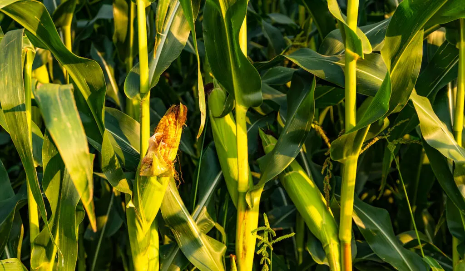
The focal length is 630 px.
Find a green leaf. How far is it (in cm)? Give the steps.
Pixel: (69, 139)
Edges: (49, 83), (95, 230)
Apparent span = √((95 - 49)² + (230 - 83)²) = 154 px
Actual span ≈ 26.1 cm
Distance = focal length × actual span / apparent span = 630 × 26.1 / 154 = 106.8 cm
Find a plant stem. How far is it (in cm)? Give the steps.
Pixel: (28, 113)
Edges: (28, 50), (31, 247)
Apparent span = √((31 - 28)² + (247 - 50)²) = 197 px
Actual span ≈ 43.4 cm
Distance = focal length × actual span / apparent span = 630 × 43.4 / 197 = 138.8 cm
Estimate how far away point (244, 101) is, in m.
1.42
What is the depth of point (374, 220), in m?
1.57
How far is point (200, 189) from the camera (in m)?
1.59
